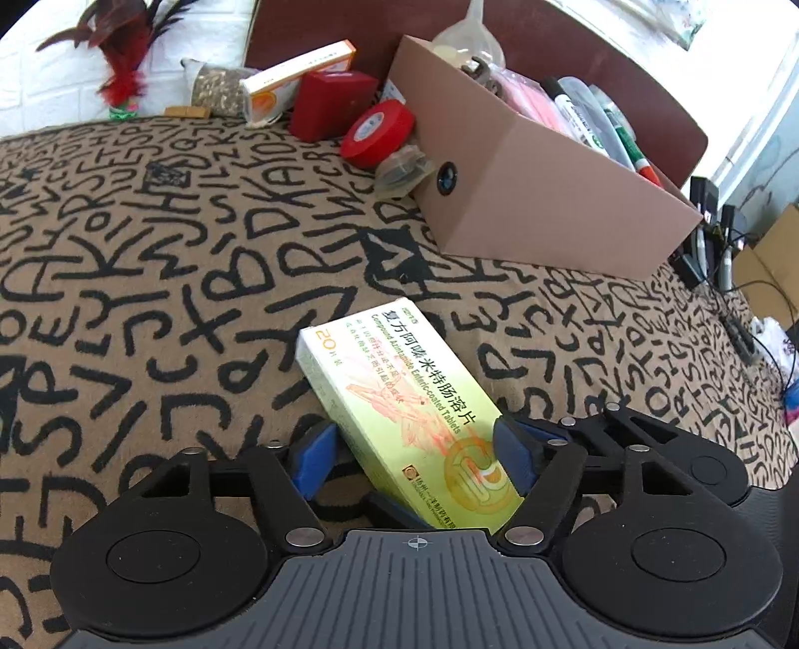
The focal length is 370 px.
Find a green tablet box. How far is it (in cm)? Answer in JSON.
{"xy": [412, 413], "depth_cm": 14.4}
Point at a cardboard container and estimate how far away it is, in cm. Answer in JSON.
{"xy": [534, 196], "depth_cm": 23.9}
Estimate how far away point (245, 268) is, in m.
0.198
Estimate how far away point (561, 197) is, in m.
0.246
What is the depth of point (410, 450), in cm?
13.5
